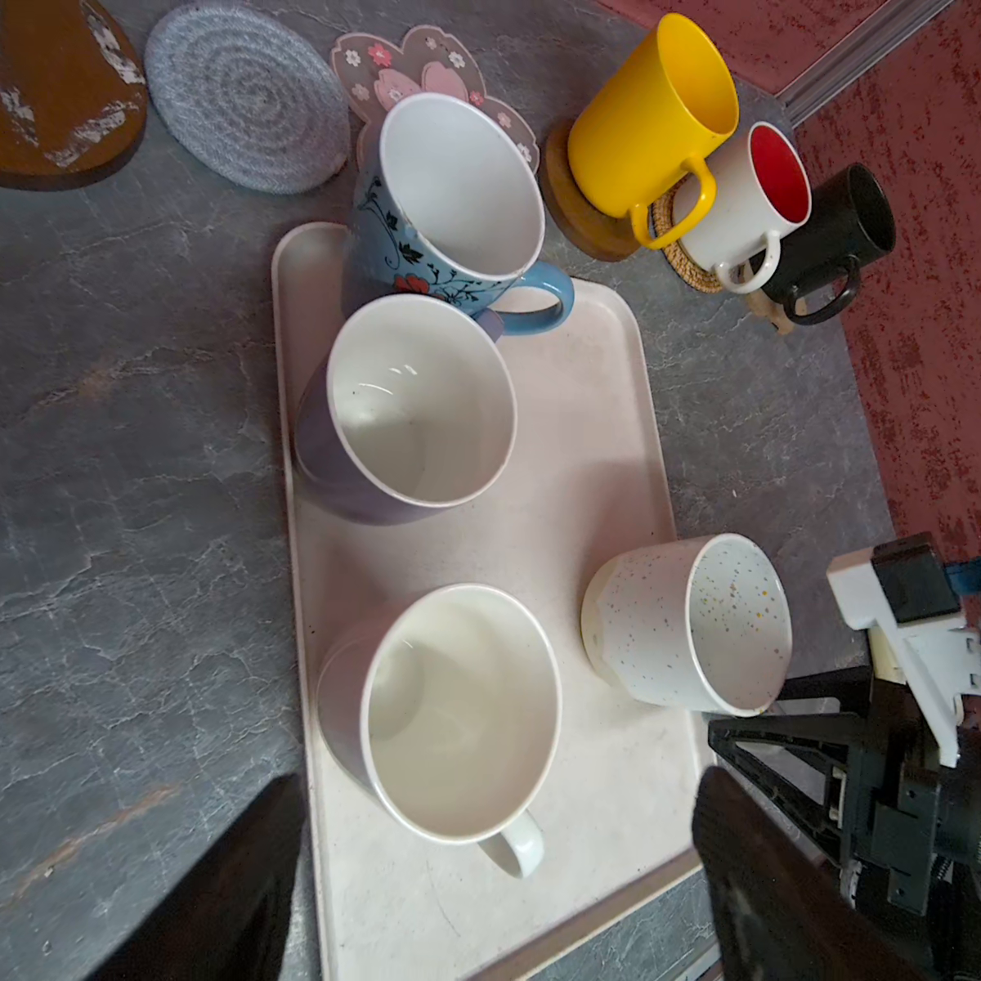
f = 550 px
What's the planar correction from the current tool axis to the pale spiral coaster at 246,93, in m? Round it. Return JSON. Positive means right and down.
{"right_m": -0.14, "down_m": -0.13}

How do I get my jaws over to the tray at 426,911? Need all three directions. (in m) Round it. Return JSON. Use signs: + is right and down and forward.
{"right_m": -0.04, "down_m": 0.21, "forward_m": 0.09}

If I'm looking through this camera, how far away is the plain white cup at 687,638, in m? Round it. Return JSON.
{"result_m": 0.29}

Is the plain white cup at 687,638 located on the left relative to the gripper in this image? Return JSON.
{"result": false}

If the end effector travels 0.6 m straight along where it's pointed, does it stop short of the pale spiral coaster at 246,93? Return JSON.
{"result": false}

